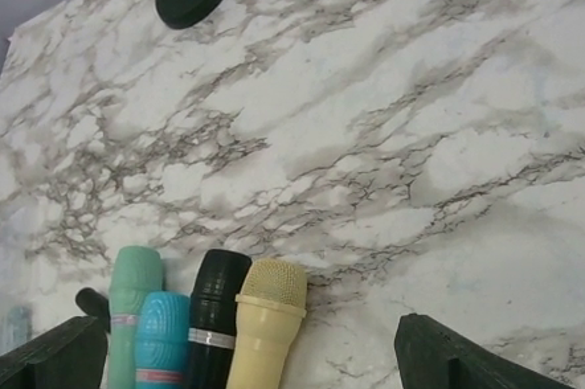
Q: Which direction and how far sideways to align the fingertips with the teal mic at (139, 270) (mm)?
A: 102mm left.
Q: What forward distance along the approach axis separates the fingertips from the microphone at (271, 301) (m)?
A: It's 0.118m.
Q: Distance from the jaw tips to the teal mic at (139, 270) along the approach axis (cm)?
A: Around 19.3cm forward.
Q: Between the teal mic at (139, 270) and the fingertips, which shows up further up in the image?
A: The teal mic at (139, 270) is further up in the image.
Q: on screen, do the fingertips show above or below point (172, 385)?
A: The fingertips appear above point (172, 385) in the shot.
